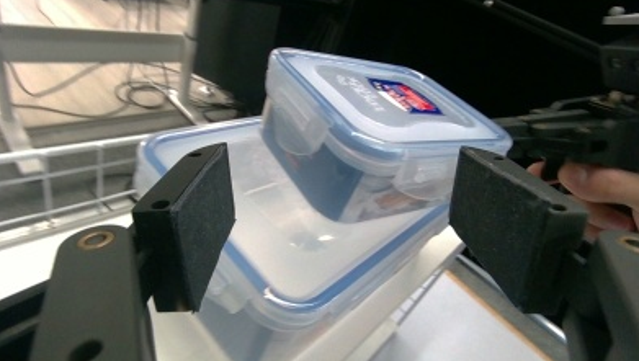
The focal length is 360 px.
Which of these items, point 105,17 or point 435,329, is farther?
point 105,17

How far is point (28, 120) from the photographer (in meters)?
1.439

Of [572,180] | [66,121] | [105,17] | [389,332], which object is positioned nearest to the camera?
[572,180]

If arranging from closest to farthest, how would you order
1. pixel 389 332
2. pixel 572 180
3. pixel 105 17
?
pixel 572 180 → pixel 389 332 → pixel 105 17

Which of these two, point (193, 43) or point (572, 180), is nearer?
point (572, 180)

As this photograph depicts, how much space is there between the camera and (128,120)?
1.666m

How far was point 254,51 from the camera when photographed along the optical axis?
1.906 metres

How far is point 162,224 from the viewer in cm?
7.4

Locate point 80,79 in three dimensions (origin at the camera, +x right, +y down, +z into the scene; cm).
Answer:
(-121.2, -51.5, 178.1)

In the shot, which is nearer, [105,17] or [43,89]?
[43,89]

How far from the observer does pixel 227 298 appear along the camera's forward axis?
0.480ft

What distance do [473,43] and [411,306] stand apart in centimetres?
92.0

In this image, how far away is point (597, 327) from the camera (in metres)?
0.067

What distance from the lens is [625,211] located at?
0.229 metres

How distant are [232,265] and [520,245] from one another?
0.100 m

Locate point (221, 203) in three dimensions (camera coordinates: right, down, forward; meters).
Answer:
(-0.029, 0.007, 0.104)

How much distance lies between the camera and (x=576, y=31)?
3.157 feet

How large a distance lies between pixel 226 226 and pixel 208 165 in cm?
2.2

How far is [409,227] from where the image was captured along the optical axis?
19.1cm

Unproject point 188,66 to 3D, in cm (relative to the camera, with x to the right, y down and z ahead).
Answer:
(-68.2, -59.6, 183.7)

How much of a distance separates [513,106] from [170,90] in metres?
1.701

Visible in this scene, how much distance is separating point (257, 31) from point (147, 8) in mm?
1178

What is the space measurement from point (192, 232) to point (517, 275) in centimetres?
7.5
